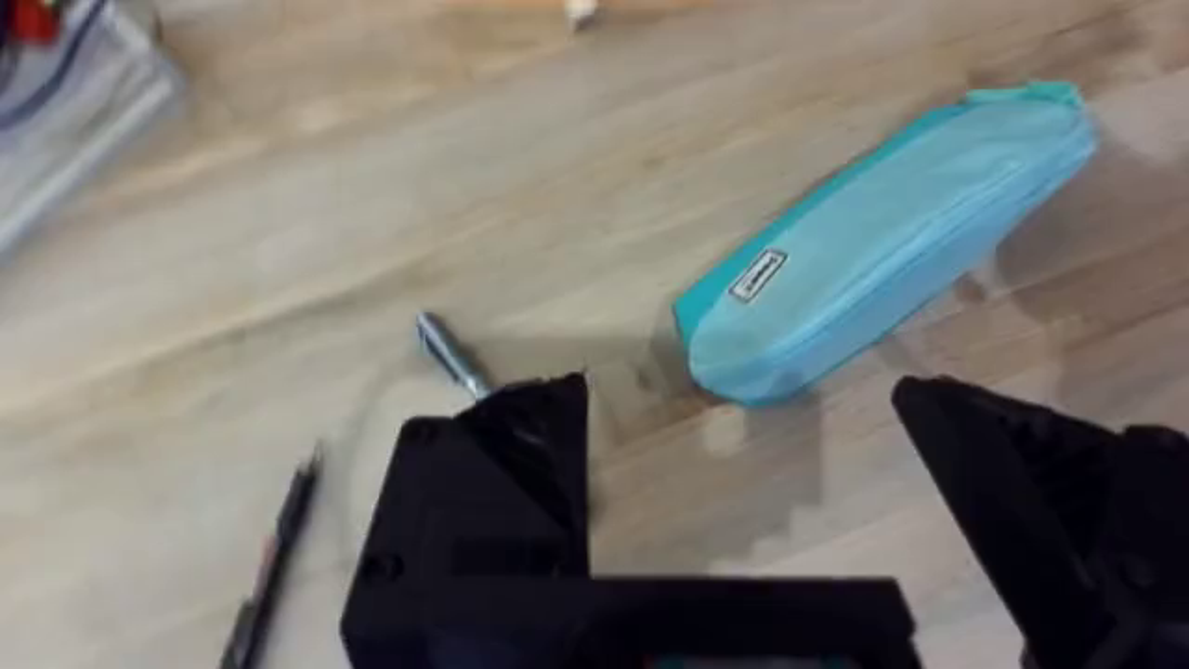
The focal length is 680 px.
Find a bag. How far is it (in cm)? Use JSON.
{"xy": [883, 242], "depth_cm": 30.2}
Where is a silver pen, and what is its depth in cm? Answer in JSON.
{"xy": [452, 354], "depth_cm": 37.5}
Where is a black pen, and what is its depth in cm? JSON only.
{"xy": [270, 569], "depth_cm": 36.0}
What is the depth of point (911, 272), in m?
0.319
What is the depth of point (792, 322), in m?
0.306
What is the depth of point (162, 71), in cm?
37.6
